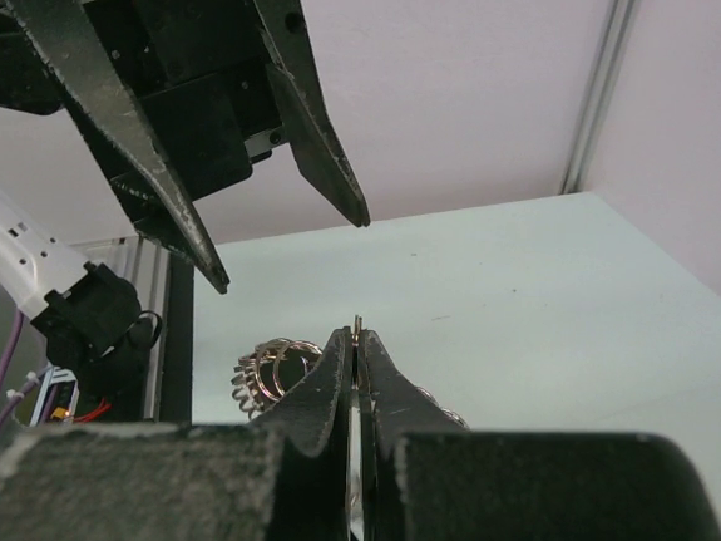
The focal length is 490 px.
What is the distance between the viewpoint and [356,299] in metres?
0.67

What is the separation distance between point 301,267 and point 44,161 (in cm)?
40.1

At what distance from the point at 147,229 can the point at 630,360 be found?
56.6 cm

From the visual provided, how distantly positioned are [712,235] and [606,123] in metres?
0.27

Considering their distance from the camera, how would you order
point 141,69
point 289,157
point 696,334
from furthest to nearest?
point 289,157 > point 696,334 > point 141,69

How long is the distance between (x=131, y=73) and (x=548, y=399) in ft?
1.65

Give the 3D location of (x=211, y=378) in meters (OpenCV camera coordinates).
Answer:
(-0.174, 0.126, 0.569)

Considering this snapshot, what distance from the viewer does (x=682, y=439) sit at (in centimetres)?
49.0

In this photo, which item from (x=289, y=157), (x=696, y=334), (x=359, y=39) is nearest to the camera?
(x=696, y=334)

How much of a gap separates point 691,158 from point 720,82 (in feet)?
0.33

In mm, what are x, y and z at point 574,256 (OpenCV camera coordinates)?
(324, -21, 738)

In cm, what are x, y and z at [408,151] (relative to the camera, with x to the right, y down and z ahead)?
(7.9, -19.8, 82.3)

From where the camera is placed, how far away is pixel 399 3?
2.263ft

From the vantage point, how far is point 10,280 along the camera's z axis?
0.44 metres

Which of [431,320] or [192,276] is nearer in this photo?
[431,320]

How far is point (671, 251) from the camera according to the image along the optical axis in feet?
2.42

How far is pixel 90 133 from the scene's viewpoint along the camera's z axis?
199 millimetres

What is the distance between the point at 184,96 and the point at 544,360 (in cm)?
50.6

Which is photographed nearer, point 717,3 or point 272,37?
point 272,37

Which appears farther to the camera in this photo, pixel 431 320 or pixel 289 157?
pixel 289 157

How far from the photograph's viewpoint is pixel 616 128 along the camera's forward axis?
81.7 centimetres

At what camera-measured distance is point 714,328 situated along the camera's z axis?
613mm

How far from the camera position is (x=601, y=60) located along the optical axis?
2.625ft
